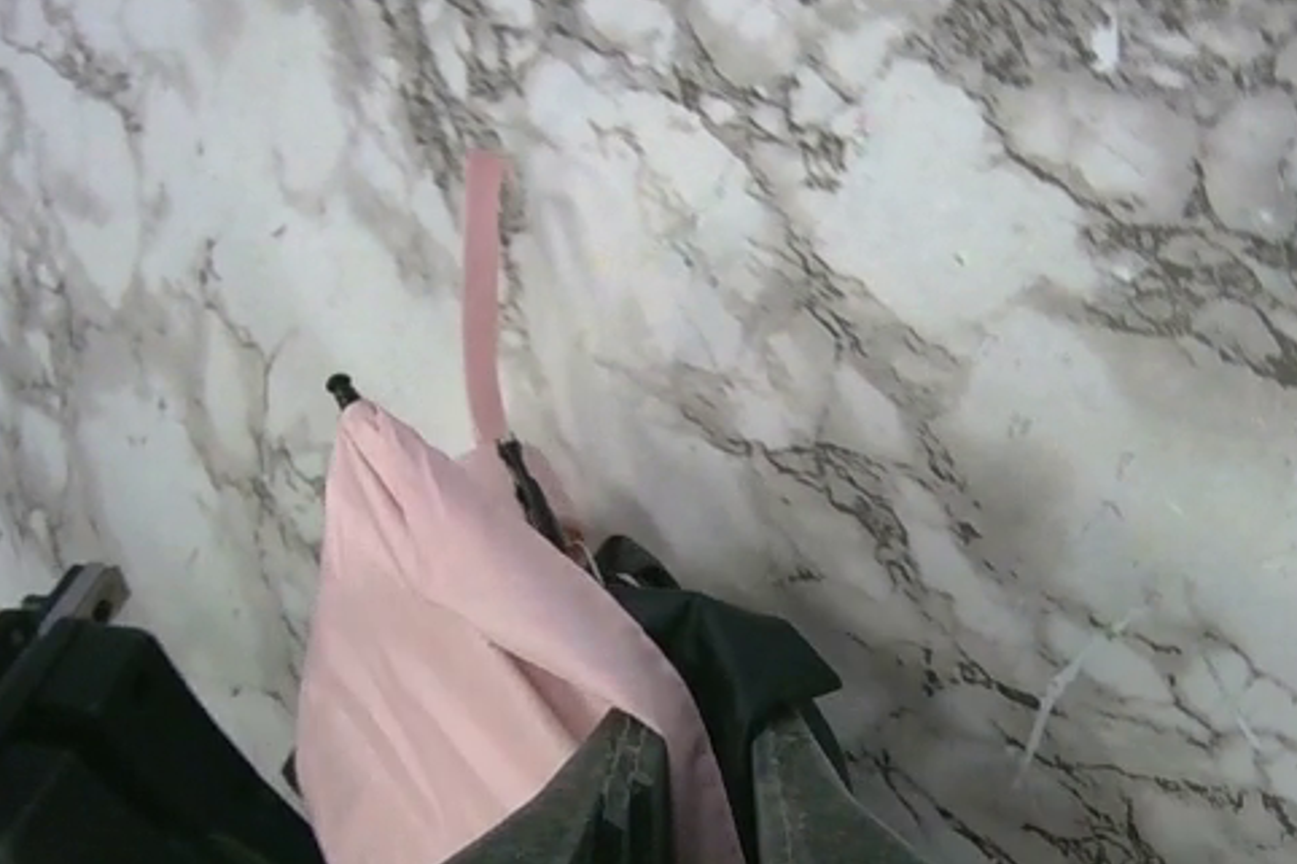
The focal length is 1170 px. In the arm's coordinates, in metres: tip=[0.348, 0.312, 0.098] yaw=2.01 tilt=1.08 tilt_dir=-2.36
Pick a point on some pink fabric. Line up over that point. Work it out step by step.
Pink fabric: at (480, 650)
Where the gripper would land: (965, 715)
Offset right in the image ≈ -0.045 m
Offset up in the image ≈ 0.011 m
Image right, in the arm's axes = (cos(yaw), sin(yaw)) = (cos(2.01), sin(2.01)) = (-0.425, 0.905)
Image up, in the arm's axes = (-sin(yaw), cos(yaw)) = (-0.905, -0.425)
Move = offset right · image right + offset up · image up = -0.045 · (-0.425, 0.905) + 0.011 · (-0.905, -0.425) = (0.009, -0.045) m
New position = tip + move = (0.348, 0.312) + (0.009, -0.045) = (0.357, 0.267) m
Distance to move = √(0.009² + (-0.045)²) = 0.046 m
Lined up to begin with (within 0.02 m)? 0.046 ≥ 0.02, so no
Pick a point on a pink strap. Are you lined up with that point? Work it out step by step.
Pink strap: at (488, 170)
Where the gripper would land: (965, 715)
Offset right in the image ≈ -0.120 m
Offset up in the image ≈ 0.137 m
Image right, in the arm's axes = (cos(yaw), sin(yaw)) = (cos(2.01), sin(2.01)) = (-0.425, 0.905)
Image up, in the arm's axes = (-sin(yaw), cos(yaw)) = (-0.905, -0.425)
Move = offset right · image right + offset up · image up = -0.120 · (-0.425, 0.905) + 0.137 · (-0.905, -0.425) = (-0.073, -0.167) m
New position = tip + move = (0.348, 0.312) + (-0.073, -0.167) = (0.275, 0.145) m
Distance to move = √((-0.073)² + (-0.167)²) = 0.182 m
Lined up (within 0.02 m)? 0.182 ≥ 0.02, so no
